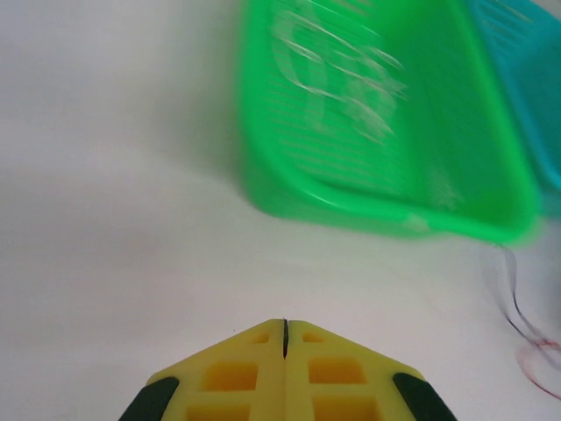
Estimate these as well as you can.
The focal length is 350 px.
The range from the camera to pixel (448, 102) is 36.1 cm.
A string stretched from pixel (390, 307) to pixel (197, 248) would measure 17.2 cm.
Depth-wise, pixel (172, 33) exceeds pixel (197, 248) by 7.2 cm.
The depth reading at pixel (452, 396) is 28.7 cm.
